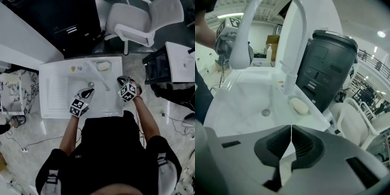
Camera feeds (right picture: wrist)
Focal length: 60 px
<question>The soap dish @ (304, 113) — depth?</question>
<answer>9.2 inches.</answer>
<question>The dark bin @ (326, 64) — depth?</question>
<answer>18.8 inches.</answer>
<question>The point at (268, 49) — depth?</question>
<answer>26.0 inches.</answer>
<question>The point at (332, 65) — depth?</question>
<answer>17.5 inches.</answer>
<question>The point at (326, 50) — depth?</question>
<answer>16.8 inches.</answer>
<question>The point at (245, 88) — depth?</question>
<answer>14.2 inches.</answer>
